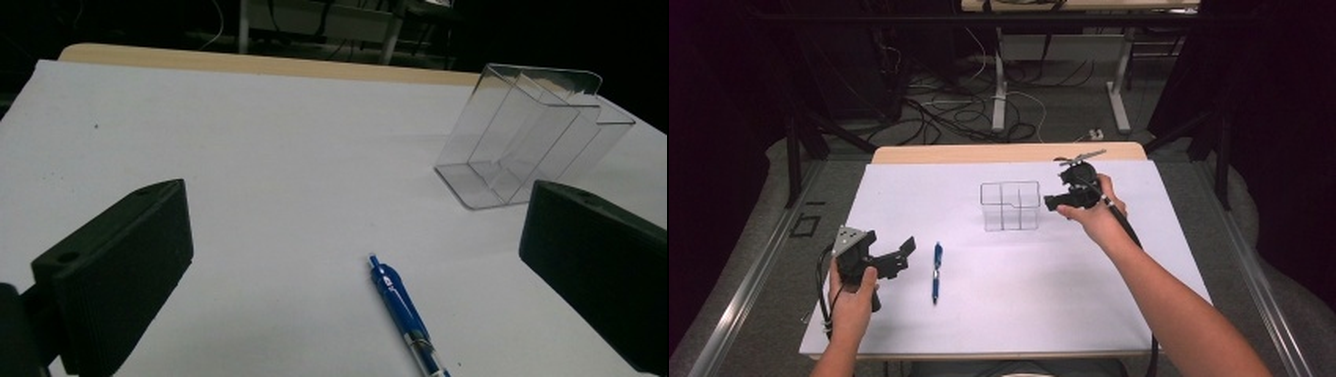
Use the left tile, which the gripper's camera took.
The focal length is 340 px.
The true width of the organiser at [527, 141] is 6 inches.
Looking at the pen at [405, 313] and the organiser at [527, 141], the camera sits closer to the pen.
